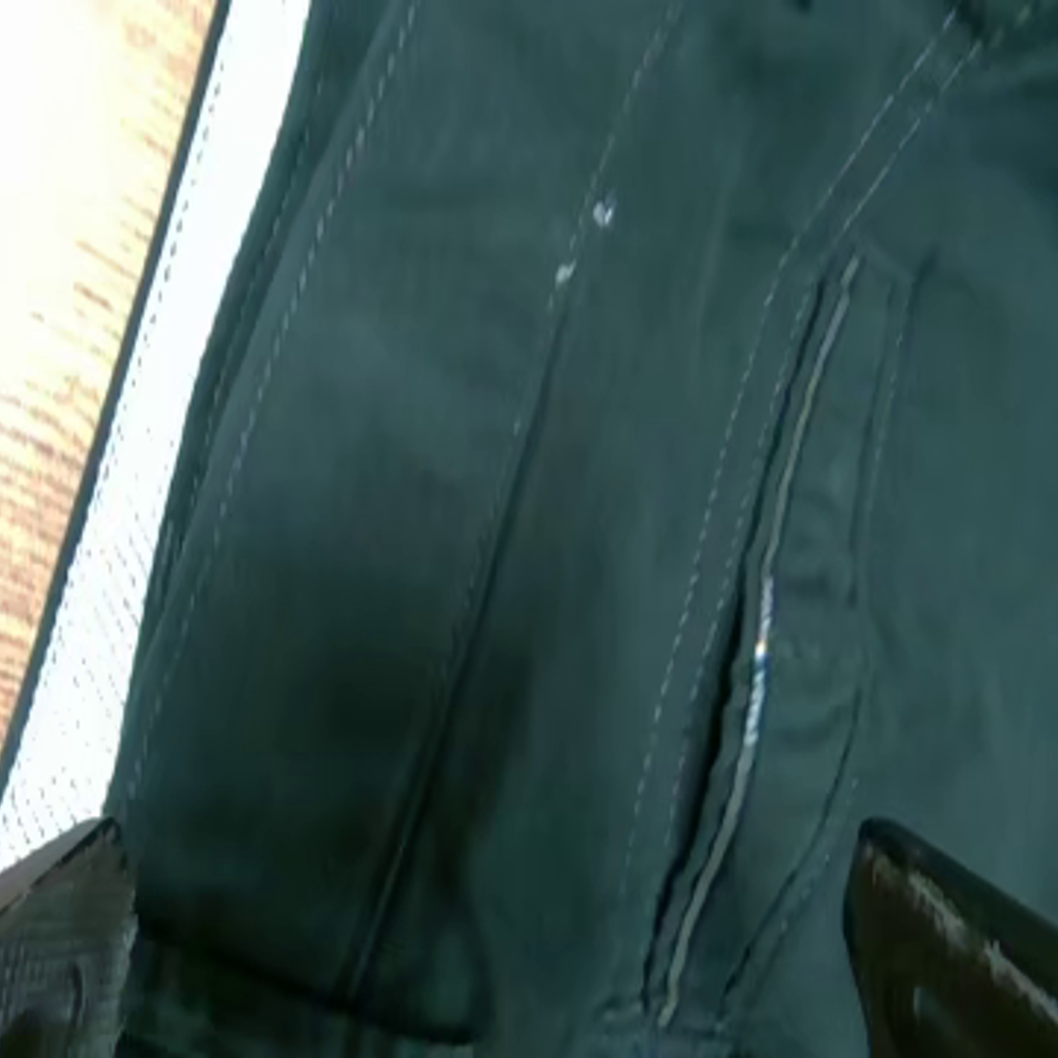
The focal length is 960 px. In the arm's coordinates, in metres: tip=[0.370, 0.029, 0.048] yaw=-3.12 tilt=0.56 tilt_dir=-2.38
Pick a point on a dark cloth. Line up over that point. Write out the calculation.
Dark cloth: pixel (806, 471)
Where the gripper would land: (344, 725)
Gap right in the picture: about 0.083 m
Gap up in the picture: about 0.038 m
Picture right, in the arm's axes = (cos(yaw), sin(yaw)) = (cos(-3.12), sin(-3.12)) = (-1.000, -0.022)
Picture up, in the arm's axes = (-sin(yaw), cos(yaw)) = (0.022, -1.000)
Move = gap right * picture right + gap up * picture up = 0.083 * (-1.000, -0.022) + 0.038 * (0.022, -1.000) = (-0.082, -0.040) m
Target = tip + move = (0.370, 0.029) + (-0.082, -0.040) = (0.288, -0.011) m
Distance to move = sqrt((-0.082)^2 + (-0.040)^2) = 0.091 m
Lined up already (within 0.02 m)? 0.091 >= 0.02, so no
